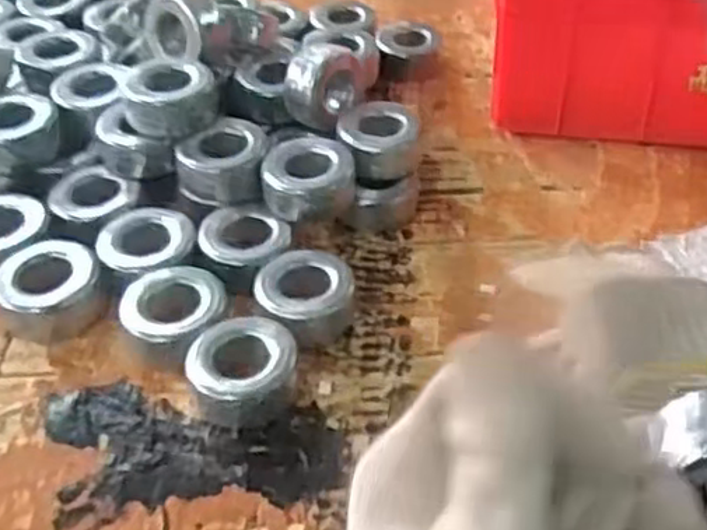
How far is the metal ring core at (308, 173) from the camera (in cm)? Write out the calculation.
Edge pixels: (260, 178), (355, 178)
Physical span ≈ 6.6 cm
Span in pixels = 355 - 260 = 95 px
Focal length ≈ 900 px
Distance from the camera = focal length × physical span / span in pixels = 900 × 6.6 / 95 = 62.5 cm
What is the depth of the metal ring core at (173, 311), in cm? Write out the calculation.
Edge pixels: (207, 270), (137, 352)
Physical span ≈ 6.8 cm
Span in pixels = √((207 - 137)² + (352 - 270)²) = 108 px
Distance from the camera = focal length × physical span / span in pixels = 900 × 6.8 / 108 = 56.7 cm
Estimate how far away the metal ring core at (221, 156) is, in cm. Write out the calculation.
Edge pixels: (174, 154), (266, 154)
Physical span ≈ 6.5 cm
Span in pixels = 266 - 174 = 92 px
Distance from the camera = focal length × physical span / span in pixels = 900 × 6.5 / 92 = 63.6 cm
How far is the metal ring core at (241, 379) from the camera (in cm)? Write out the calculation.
Edge pixels: (241, 316), (241, 429)
Physical span ≈ 6.6 cm
Span in pixels = 429 - 316 = 113 px
Distance from the camera = focal length × physical span / span in pixels = 900 × 6.6 / 113 = 52.6 cm
